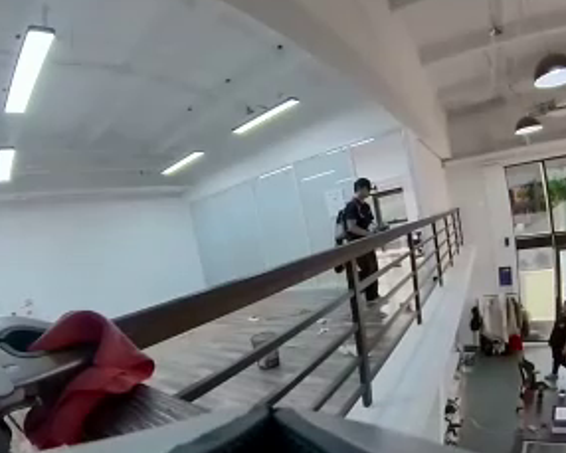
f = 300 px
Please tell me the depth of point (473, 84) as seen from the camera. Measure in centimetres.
520.1 centimetres
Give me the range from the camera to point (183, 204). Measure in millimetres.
7218 millimetres
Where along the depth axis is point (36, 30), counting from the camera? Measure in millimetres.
1488 millimetres
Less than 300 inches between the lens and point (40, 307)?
yes
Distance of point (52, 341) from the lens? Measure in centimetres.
19.8 centimetres
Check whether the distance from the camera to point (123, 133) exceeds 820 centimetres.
no
